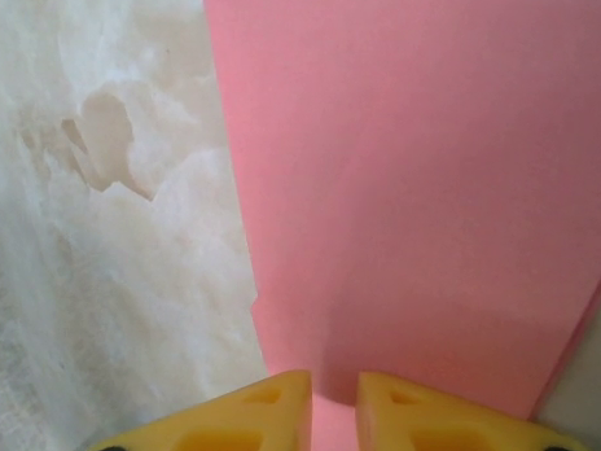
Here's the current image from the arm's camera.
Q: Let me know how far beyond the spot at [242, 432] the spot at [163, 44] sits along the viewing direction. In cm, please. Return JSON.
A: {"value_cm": 3.1}
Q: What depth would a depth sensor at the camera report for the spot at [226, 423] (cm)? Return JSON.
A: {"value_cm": 7.2}
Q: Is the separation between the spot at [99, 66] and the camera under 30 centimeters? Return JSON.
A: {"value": true}
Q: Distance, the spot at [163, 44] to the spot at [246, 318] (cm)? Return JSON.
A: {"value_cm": 5.9}
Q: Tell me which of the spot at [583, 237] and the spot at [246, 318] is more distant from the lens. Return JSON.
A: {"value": "spot at [246, 318]"}
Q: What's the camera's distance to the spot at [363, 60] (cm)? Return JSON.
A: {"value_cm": 7.1}
